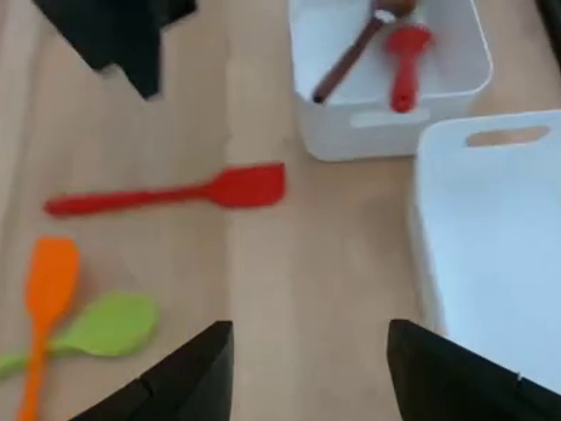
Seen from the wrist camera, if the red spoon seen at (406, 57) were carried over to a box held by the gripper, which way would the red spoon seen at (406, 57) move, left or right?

left

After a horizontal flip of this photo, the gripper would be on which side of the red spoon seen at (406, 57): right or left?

right

